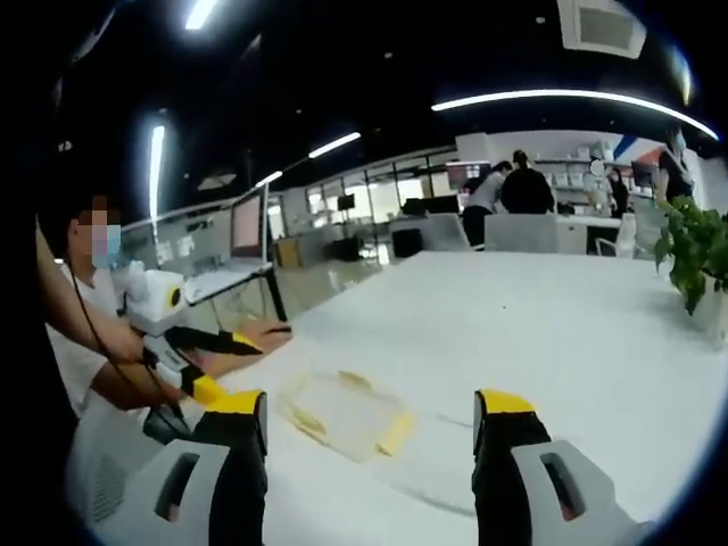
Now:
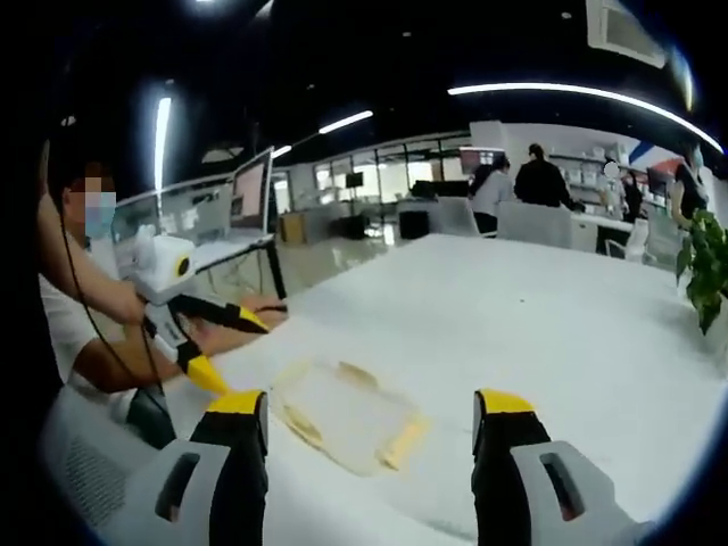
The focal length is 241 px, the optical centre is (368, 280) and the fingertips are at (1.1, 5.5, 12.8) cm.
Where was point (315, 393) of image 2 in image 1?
[319, 397]
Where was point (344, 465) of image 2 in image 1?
[344, 454]
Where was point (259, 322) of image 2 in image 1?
[254, 345]
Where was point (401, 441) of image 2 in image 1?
[395, 433]
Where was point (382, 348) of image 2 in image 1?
[376, 358]
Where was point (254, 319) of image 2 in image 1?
[249, 342]
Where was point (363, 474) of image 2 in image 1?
[361, 461]
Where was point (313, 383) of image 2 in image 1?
[315, 390]
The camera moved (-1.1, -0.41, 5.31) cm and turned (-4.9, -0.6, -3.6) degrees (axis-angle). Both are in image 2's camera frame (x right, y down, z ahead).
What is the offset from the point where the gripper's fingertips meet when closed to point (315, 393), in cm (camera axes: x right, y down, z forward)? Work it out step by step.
Same point in image 1: (319, 397)
Lens distortion: too large to triangulate
Depth by eye: about 28.4 cm
Right of the camera: about -6.8 cm
Down from the camera: about 14.6 cm
From the fingertips = (right, down, depth) - fingertips = (-6.8, 14.6, 28.4) - (1.1, 5.5, 12.8) = (-7.9, 9.1, 15.6) cm
Between the fingers? no
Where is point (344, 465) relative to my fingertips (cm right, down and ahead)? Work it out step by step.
Same point in image 1: (344, 454)
Lens distortion: too large to triangulate
Depth by eye: about 18.3 cm
Right of the camera: about -2.3 cm
Down from the camera: about 18.0 cm
From the fingertips = (right, down, depth) - fingertips = (-2.3, 18.0, 18.3) - (1.1, 5.5, 12.8) = (-3.4, 12.5, 5.5) cm
Between the fingers? no
